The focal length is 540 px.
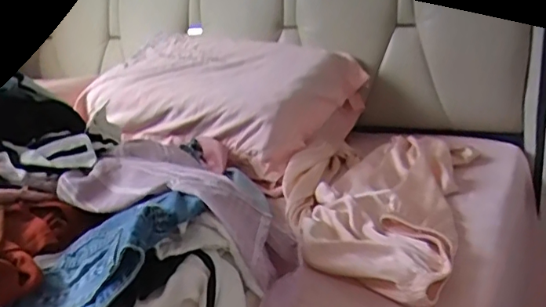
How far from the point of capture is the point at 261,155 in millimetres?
1156

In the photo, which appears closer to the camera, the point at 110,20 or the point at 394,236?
the point at 394,236

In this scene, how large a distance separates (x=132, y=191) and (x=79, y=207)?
93 mm

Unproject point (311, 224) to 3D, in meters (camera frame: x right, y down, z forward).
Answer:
(0.061, 0.111, 0.834)

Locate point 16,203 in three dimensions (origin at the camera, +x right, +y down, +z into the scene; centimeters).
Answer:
(-36.1, 7.0, 75.2)

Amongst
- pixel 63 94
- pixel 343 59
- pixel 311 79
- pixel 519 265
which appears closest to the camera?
pixel 519 265

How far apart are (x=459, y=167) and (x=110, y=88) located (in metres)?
0.910

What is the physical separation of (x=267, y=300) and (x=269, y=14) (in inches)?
48.85

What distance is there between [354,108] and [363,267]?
0.806 metres

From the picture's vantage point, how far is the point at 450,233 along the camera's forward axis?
2.767ft

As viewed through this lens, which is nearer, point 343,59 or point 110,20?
point 343,59

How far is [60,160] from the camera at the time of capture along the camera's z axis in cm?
84.7

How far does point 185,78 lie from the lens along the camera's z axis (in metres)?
1.409

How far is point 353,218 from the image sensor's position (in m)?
0.867

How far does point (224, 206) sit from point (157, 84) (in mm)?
840

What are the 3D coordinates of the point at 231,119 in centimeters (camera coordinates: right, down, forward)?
(-9.4, -7.8, 121.7)

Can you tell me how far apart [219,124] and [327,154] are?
0.261 m

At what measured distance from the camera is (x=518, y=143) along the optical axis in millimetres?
1253

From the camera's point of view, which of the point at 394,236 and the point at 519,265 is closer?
the point at 394,236

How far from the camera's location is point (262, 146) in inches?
45.51

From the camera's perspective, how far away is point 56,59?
2108 mm

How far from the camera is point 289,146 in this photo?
3.965ft

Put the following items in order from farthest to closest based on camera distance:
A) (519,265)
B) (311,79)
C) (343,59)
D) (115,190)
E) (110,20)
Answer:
(110,20)
(343,59)
(311,79)
(519,265)
(115,190)
